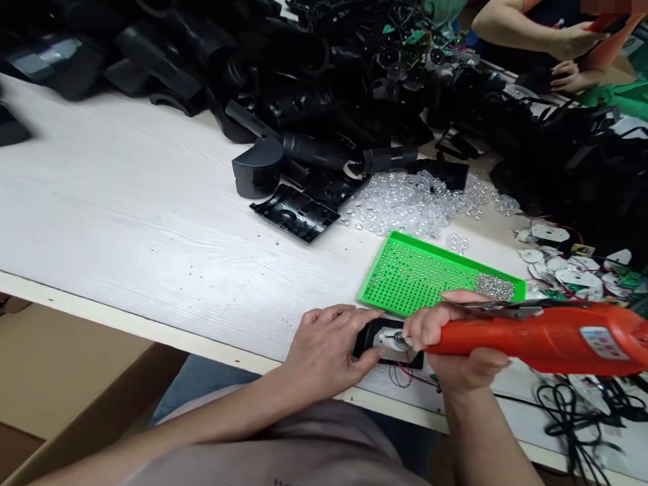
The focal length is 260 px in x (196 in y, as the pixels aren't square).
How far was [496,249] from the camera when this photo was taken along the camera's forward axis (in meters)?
0.452

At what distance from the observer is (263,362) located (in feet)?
1.042

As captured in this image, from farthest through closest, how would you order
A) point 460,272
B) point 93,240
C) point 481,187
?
point 481,187
point 460,272
point 93,240

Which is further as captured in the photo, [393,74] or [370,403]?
[393,74]

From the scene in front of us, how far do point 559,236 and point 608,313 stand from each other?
1.434ft

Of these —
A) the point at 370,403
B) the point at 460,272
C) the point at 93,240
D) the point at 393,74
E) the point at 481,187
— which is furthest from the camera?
the point at 393,74

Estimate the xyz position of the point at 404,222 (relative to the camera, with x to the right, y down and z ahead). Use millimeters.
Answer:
(135, -44, 416)

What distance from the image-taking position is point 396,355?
1.036 ft

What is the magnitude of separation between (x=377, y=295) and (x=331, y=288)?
0.067 metres

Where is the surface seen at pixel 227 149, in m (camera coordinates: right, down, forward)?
(-0.159, -0.208, 0.442)

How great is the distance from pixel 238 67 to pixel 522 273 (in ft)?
2.098

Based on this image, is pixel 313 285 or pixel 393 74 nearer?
pixel 313 285

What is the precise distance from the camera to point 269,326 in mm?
339

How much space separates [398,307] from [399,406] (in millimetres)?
151

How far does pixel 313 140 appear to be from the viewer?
38.6 cm

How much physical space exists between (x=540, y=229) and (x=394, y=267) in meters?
0.312

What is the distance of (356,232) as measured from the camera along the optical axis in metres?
0.419

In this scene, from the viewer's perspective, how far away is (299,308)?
0.354m

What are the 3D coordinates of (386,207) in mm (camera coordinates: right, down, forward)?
(106, -78, 421)

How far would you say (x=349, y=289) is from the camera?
1.234 feet

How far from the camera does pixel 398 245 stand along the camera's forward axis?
0.404 meters

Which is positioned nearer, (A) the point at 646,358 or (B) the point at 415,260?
(A) the point at 646,358

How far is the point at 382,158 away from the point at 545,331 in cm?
38.0
